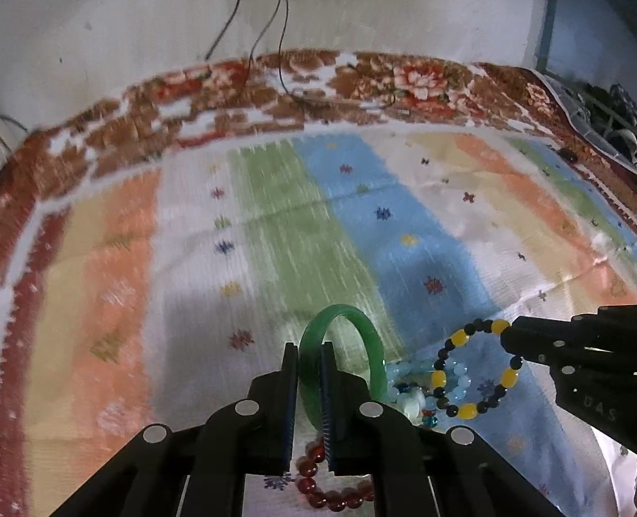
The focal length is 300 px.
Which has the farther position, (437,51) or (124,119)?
(437,51)

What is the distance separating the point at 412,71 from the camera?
0.70 m

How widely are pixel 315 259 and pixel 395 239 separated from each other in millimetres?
94

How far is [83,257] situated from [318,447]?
0.36m

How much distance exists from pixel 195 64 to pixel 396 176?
71.4cm

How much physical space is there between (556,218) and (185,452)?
0.56 metres

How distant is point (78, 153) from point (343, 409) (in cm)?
76.6

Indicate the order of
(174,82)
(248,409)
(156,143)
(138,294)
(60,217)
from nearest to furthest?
1. (248,409)
2. (138,294)
3. (60,217)
4. (156,143)
5. (174,82)

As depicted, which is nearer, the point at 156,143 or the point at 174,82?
the point at 156,143

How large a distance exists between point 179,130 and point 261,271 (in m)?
0.44

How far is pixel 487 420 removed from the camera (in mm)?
193

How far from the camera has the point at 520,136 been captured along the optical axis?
2.074ft

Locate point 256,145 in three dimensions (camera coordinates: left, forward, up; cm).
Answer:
(10.3, 47.0, 19.2)

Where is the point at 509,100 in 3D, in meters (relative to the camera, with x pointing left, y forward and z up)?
(-0.664, 0.762, 0.563)

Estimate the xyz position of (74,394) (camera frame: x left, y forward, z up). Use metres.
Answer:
(0.231, 0.186, -0.124)

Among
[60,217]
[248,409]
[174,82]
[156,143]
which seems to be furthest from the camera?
[174,82]

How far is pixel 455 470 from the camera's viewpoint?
0.05 meters

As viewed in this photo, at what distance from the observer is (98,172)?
0.44 meters

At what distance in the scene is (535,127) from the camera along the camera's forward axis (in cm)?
71.1

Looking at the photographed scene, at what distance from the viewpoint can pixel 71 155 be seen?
48.9 cm

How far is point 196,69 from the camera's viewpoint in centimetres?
68.1

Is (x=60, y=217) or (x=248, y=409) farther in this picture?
(x=60, y=217)

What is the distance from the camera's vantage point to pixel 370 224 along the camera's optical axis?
13.40 inches
